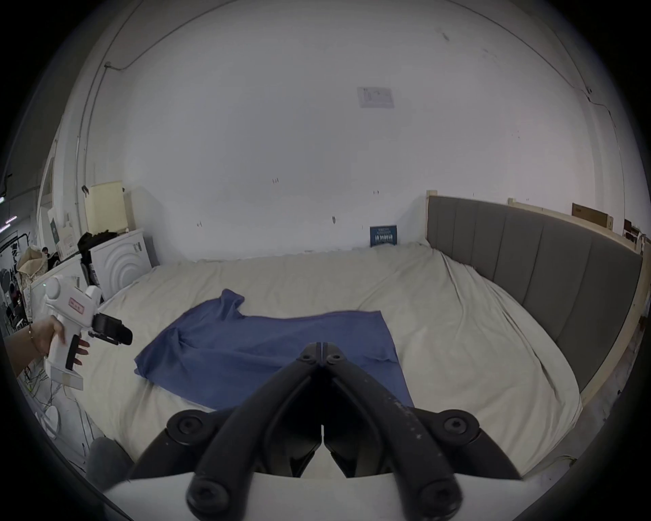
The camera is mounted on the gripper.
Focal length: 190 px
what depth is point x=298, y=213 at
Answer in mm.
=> Approx. 1159 mm
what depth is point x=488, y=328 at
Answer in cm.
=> Approx. 35.8 cm
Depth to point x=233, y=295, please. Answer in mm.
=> Approx. 622 mm
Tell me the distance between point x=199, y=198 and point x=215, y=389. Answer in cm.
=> Approx. 129.0 cm
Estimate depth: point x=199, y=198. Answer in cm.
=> Approx. 113.4 cm
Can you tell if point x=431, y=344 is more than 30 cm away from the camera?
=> Yes
